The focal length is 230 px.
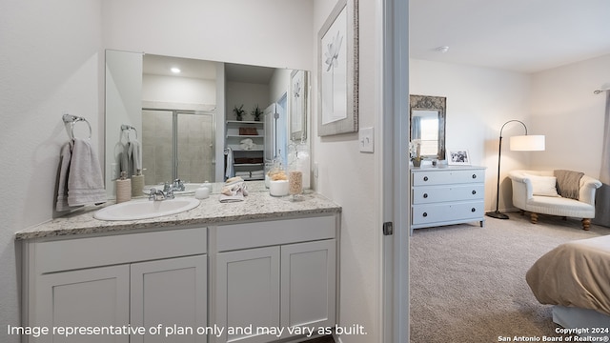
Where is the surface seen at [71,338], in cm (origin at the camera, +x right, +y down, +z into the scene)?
(-107, 77, 107)

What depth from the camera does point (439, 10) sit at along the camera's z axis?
2354 millimetres

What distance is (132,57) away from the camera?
63.7 inches

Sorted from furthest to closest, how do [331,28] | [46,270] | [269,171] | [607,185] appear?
[607,185] > [269,171] > [331,28] > [46,270]

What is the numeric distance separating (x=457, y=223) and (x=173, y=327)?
12.0 ft

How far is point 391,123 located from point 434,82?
3560mm

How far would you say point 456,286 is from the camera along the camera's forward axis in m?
2.03

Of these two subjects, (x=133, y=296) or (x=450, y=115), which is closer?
(x=133, y=296)

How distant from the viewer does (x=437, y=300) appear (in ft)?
6.02

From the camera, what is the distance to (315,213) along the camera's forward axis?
1.42 m

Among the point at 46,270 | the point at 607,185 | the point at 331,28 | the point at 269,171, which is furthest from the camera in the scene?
the point at 607,185

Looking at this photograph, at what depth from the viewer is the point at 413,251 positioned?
2729mm

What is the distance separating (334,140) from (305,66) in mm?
825

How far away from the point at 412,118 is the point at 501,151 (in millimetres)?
2032

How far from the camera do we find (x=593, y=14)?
2438 millimetres

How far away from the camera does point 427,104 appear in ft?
12.3

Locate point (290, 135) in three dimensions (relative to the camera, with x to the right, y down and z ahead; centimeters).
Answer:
(-12, -30, 197)

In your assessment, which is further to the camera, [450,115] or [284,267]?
[450,115]

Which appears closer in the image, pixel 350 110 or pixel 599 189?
pixel 350 110

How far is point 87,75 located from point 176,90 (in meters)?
0.48

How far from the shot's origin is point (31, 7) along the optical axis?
102 cm

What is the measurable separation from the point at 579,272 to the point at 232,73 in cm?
264

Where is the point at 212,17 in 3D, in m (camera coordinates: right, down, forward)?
(-0.69, -1.15, 1.74)
